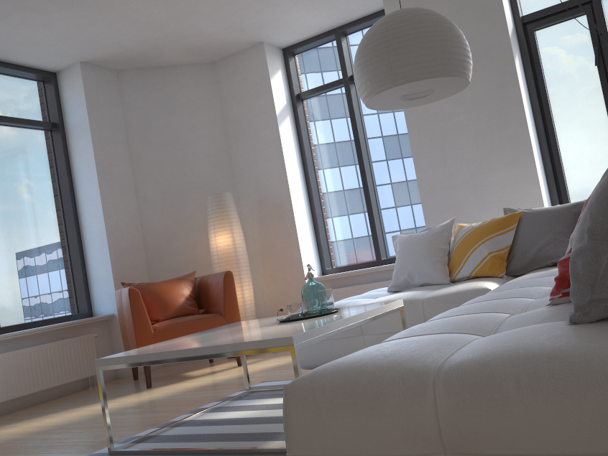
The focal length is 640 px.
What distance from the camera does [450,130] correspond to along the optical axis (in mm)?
5410

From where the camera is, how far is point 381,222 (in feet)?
20.6

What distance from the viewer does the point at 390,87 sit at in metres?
3.04

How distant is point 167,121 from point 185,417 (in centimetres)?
386

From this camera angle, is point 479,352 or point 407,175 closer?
point 479,352

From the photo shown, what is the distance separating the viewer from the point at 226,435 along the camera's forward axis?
9.39 feet

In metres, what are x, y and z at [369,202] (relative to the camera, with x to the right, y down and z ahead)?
(0.64, -0.24, 6.19)

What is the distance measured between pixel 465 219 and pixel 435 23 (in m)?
2.62

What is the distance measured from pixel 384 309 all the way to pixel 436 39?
1.31m

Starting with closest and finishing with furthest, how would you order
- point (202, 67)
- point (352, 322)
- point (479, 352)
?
1. point (479, 352)
2. point (352, 322)
3. point (202, 67)

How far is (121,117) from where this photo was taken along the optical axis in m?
6.38

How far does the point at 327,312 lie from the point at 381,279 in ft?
9.51

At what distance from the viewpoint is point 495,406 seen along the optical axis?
1315mm

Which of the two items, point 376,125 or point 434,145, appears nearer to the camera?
point 434,145

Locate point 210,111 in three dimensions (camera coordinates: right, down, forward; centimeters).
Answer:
(-97, -121, 662)

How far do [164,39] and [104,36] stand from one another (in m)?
0.54

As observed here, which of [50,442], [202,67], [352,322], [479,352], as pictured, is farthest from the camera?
[202,67]

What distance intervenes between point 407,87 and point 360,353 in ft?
5.79

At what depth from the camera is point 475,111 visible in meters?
5.30

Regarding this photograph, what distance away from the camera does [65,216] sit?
614 cm

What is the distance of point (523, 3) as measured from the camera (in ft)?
18.1

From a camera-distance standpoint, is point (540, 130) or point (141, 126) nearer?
point (540, 130)

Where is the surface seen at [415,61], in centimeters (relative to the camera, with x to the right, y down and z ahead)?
(52, -78, 297)
